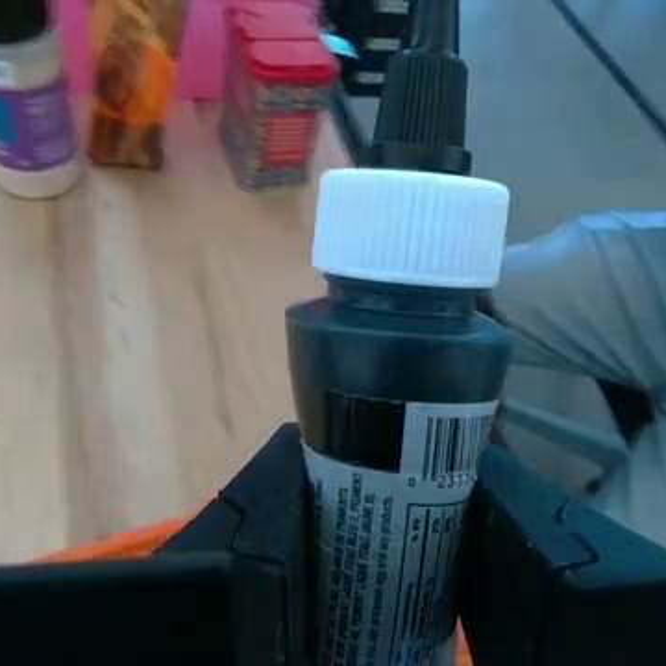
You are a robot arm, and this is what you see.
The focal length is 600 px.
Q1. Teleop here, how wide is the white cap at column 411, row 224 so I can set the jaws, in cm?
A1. 1.4cm

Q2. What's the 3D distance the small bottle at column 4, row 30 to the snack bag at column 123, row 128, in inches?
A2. 3.1in

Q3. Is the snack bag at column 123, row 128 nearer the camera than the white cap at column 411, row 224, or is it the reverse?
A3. The white cap

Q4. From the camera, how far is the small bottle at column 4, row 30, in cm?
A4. 25.0cm

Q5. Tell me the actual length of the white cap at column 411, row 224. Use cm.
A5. 2.5cm

